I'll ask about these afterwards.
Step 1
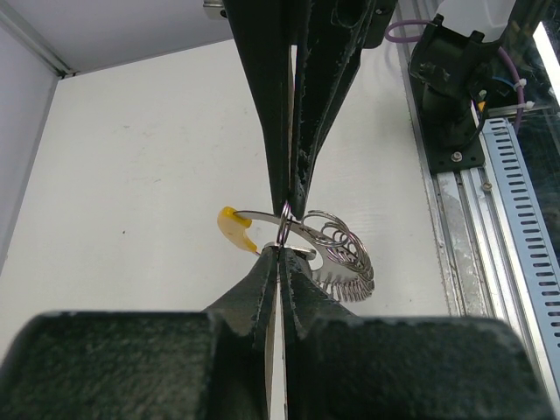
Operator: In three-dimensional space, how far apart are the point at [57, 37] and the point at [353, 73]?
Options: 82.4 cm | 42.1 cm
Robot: 82.4 cm
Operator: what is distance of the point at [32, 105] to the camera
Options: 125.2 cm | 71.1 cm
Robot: 71.1 cm
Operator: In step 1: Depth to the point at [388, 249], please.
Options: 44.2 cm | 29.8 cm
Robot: 44.2 cm
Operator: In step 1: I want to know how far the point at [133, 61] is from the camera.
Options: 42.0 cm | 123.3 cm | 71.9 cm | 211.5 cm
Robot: 71.9 cm
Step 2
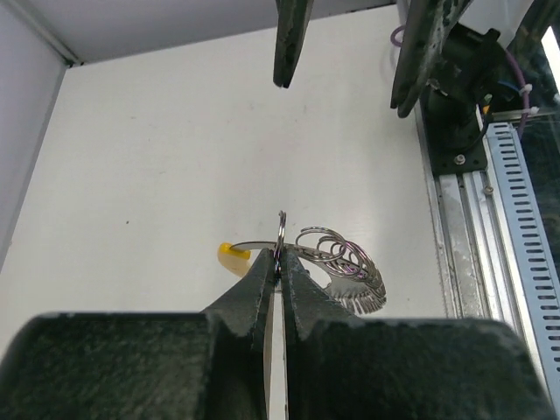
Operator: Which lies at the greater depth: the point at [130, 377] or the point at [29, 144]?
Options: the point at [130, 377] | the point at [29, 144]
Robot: the point at [29, 144]
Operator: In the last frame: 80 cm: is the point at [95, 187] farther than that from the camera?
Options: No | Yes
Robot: No
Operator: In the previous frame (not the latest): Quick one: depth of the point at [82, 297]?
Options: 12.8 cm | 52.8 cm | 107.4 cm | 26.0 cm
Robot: 52.8 cm
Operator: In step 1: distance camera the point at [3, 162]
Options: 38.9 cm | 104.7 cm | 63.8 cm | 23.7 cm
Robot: 63.8 cm
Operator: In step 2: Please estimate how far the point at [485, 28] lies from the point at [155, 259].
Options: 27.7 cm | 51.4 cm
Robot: 51.4 cm
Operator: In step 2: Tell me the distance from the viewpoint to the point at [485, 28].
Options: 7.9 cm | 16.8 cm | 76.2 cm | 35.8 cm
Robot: 35.8 cm
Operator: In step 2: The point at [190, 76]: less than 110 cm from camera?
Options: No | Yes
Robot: Yes
